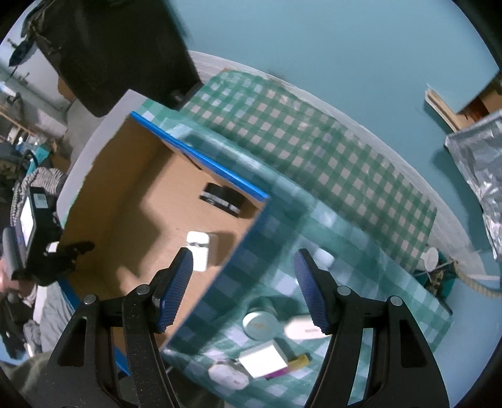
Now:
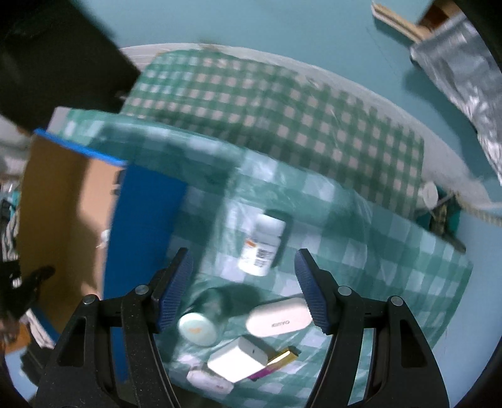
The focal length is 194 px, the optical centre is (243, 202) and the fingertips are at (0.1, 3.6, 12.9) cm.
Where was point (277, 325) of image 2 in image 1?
[309, 331]
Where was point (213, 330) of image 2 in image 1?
[273, 327]
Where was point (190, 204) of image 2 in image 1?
[267, 229]
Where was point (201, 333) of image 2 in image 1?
[262, 328]
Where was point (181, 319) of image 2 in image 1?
[247, 316]
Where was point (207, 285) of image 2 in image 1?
[260, 293]
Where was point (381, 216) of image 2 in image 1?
[392, 267]
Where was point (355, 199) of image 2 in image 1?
[379, 251]
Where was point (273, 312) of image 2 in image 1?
[308, 321]
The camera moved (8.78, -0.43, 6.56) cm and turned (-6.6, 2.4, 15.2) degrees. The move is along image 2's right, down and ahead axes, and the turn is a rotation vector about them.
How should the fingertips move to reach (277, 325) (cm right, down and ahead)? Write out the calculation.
In image 1: (309, 331)
Lens distortion: too large to triangulate
Estimated depth ≈ 17.4 cm
Right of the camera ≈ 3.6 cm
Down from the camera ≈ 13.0 cm
From the fingertips = (right, down, depth) - fingertips = (3.6, 13.0, 17.4) - (0.1, 3.6, 12.9) = (3.5, 9.4, 4.5) cm
If I closed now, would that point be between the fingertips? no
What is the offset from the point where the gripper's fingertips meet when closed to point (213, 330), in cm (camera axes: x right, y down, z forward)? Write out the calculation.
In image 1: (273, 327)
Lens distortion: too large to triangulate
Estimated depth ≈ 14.4 cm
Right of the camera ≈ -2.6 cm
Down from the camera ≈ 11.3 cm
From the fingertips = (right, down, depth) - fingertips = (-2.6, 11.3, 14.4) - (0.1, 3.6, 12.9) = (-2.7, 7.7, 1.5) cm
If I closed now, would that point be between the fingertips? no
